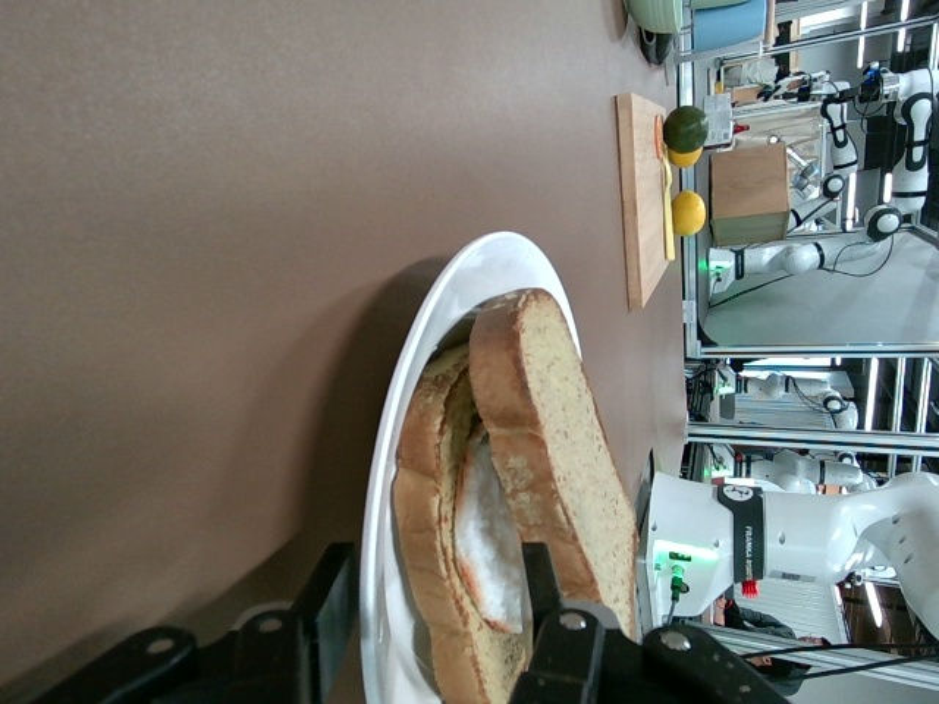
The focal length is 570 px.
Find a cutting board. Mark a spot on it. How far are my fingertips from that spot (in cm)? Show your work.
Where the fingertips would meet: at (438, 573), depth ≈ 16.4 cm
Cutting board: at (640, 165), depth ≈ 65.5 cm
Forward = object depth − fingertip depth = 65.5 − 16.4 = 49.1 cm
Right of the fingertips ≈ 20.2 cm
Down from the fingertips ≈ -28.6 cm
Distance = √(forward² + right² + down²) = √(49.1² + 20.2² + (-28.6)²) = 60.3 cm
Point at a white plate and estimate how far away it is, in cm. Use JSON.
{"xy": [503, 263], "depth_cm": 22.8}
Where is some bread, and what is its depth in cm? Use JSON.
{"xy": [533, 396], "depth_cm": 18.2}
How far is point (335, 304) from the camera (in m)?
0.180
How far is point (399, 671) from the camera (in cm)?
18.7
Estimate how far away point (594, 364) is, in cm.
50.9
